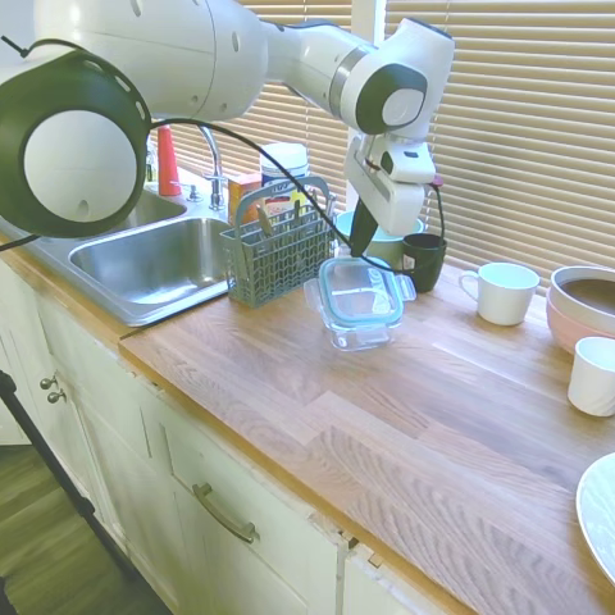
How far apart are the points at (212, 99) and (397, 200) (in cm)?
31.9
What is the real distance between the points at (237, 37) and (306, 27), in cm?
24.8
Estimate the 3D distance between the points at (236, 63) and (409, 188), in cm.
32.6
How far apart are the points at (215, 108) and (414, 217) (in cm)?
34.5
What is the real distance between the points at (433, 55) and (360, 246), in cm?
30.3
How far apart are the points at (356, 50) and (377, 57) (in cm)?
2.8
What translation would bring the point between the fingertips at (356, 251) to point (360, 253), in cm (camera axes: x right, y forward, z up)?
0.6, -0.7, -0.3
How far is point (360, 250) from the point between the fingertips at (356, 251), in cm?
1.3
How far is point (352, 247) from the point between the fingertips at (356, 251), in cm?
1.4
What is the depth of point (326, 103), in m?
0.608
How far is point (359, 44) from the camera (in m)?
0.580
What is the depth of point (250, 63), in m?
0.411
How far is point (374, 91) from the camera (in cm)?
55.6
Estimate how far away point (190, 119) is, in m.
0.435
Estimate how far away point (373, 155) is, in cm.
68.3
